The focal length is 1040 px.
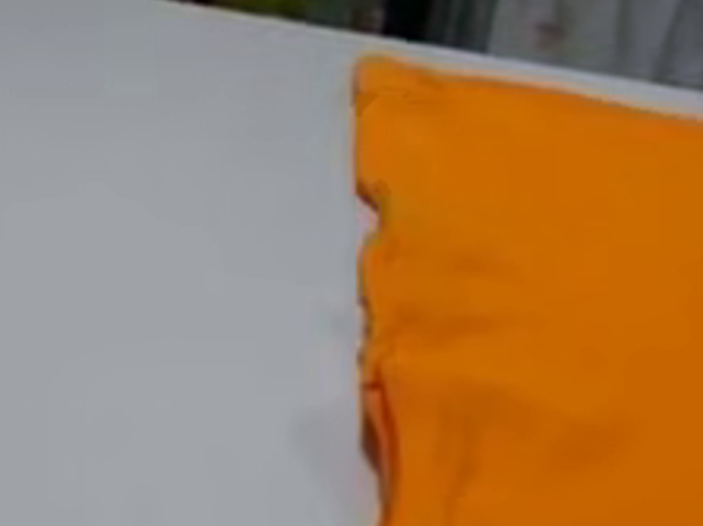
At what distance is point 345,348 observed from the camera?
0.31 meters

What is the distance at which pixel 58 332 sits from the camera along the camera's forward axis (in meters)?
0.29

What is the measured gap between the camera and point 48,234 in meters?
0.34

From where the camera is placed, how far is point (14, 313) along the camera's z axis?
298 millimetres

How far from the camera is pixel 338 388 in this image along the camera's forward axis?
0.29 metres

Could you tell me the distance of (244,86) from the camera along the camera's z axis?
1.571 feet

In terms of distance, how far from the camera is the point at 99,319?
30.0cm

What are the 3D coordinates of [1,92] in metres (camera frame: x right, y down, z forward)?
(-0.138, -0.066, 0.430)

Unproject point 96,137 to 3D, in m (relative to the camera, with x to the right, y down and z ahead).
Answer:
(-0.096, -0.047, 0.408)

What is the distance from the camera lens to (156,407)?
0.27 m

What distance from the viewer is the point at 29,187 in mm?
364
